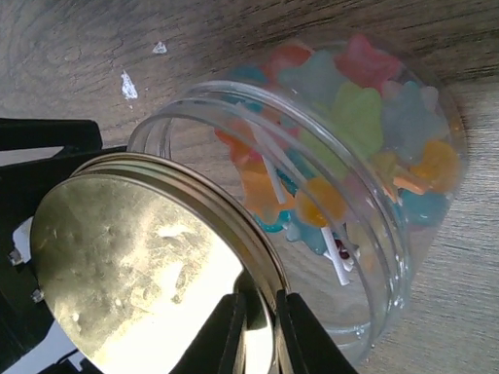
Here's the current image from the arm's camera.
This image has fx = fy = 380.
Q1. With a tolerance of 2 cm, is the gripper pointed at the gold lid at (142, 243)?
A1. nope

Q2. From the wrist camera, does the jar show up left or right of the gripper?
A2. right

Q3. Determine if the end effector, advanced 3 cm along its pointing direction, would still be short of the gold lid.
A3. nope

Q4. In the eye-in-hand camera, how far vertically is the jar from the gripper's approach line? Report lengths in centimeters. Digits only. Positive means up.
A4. +4.3

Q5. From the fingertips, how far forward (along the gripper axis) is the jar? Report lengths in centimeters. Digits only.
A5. 1.2

